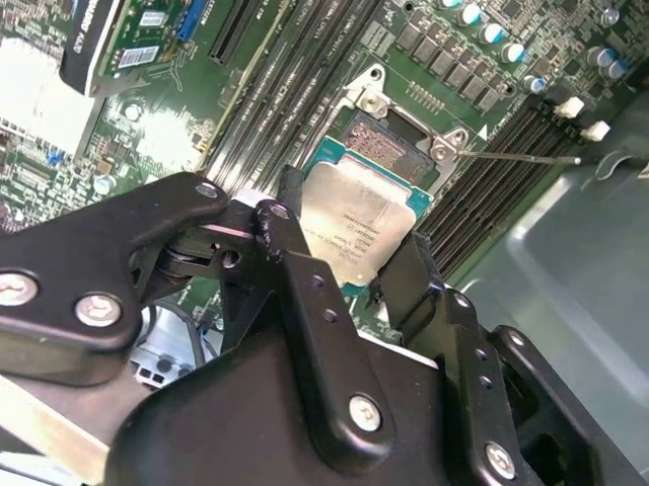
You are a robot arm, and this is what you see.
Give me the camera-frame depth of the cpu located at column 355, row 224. approx. 14.5cm
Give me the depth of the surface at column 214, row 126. approx. 21.0cm
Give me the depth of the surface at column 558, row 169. approx. 22.4cm
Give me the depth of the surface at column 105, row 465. approx. 5.1cm
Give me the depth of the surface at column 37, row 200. approx. 22.8cm
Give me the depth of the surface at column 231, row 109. approx. 20.6cm
